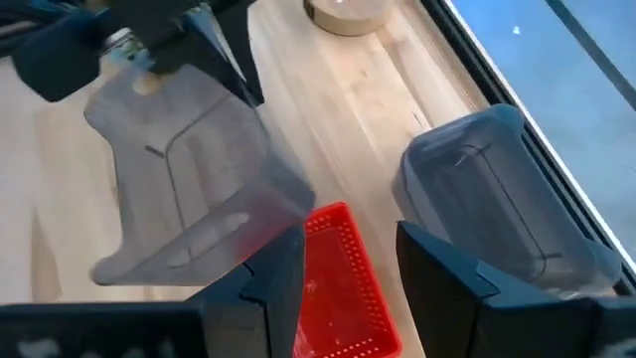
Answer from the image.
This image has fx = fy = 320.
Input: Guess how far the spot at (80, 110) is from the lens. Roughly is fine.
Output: 43 cm.
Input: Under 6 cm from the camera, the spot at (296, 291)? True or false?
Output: False.
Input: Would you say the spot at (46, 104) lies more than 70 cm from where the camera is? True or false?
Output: False.
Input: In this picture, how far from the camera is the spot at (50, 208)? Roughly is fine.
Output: 39 cm.
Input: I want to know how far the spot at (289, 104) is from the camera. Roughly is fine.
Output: 45 cm.
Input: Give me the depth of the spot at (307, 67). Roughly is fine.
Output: 47 cm.
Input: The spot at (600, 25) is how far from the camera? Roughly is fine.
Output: 157 cm.
